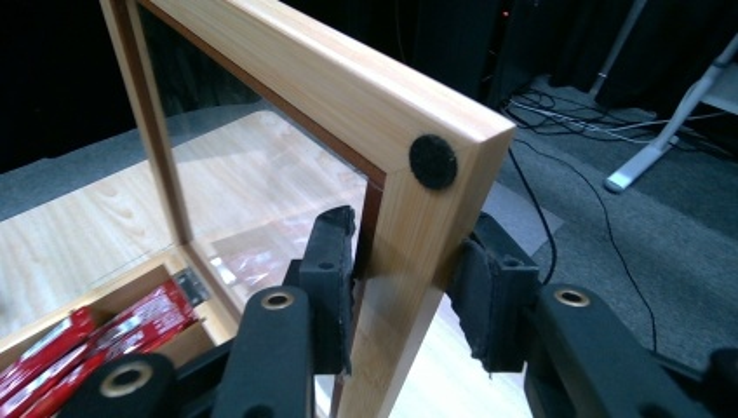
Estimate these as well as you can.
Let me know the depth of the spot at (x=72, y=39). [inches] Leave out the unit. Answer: 41.9
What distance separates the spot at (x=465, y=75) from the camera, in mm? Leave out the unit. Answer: 1499
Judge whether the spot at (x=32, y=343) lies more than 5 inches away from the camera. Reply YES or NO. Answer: YES
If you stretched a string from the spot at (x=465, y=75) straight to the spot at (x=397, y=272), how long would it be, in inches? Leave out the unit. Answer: 61.3
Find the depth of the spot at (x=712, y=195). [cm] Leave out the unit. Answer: 141.9
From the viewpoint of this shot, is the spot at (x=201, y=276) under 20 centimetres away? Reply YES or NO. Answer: NO
